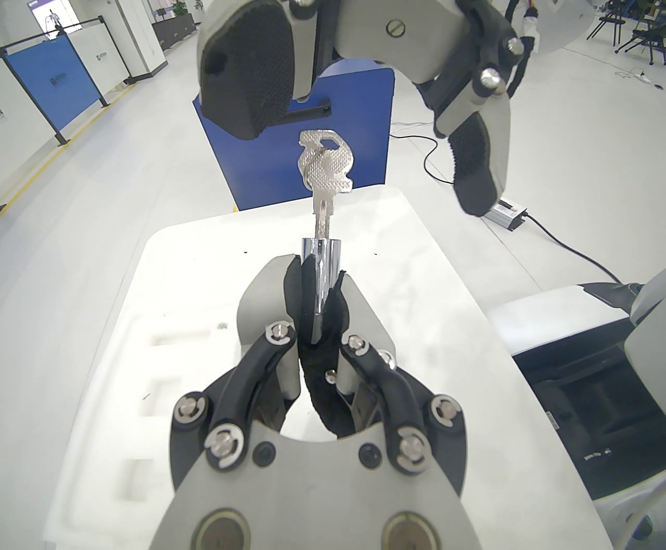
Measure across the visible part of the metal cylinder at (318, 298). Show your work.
Physical size ≈ 4.7 cm
Opposite edges: (317, 341), (321, 238)
Apparent size = √((321 − 317)² + (341 − 238)²) = 103 px
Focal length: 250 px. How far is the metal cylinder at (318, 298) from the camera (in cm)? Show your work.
Distance from the camera = focal length × physical size ÷ apparent size = 250 × 4.7 ÷ 103 = 11.4 cm
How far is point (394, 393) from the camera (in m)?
0.072
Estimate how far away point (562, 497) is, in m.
0.223
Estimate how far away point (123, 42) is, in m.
4.196
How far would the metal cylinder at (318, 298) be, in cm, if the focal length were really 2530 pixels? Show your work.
Distance from the camera = focal length × physical size ÷ apparent size = 2530 × 4.7 ÷ 103 = 115.4 cm
